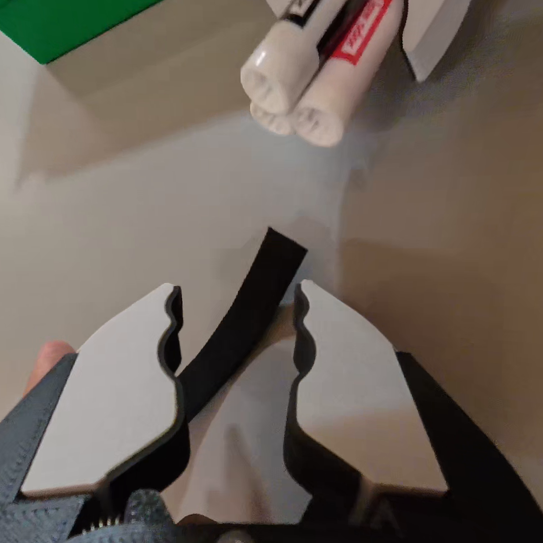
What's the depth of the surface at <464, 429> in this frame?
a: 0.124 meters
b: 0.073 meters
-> b
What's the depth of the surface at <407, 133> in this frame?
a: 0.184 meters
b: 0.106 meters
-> a
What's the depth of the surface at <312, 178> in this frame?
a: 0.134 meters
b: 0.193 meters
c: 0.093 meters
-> b
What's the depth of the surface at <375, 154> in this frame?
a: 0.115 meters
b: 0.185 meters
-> b
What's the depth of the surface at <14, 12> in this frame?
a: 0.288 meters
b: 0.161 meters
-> a
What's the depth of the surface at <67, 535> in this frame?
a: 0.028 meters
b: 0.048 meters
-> b
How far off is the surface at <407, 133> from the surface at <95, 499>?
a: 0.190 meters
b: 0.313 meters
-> a
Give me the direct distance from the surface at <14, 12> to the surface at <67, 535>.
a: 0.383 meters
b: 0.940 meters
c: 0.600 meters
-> a
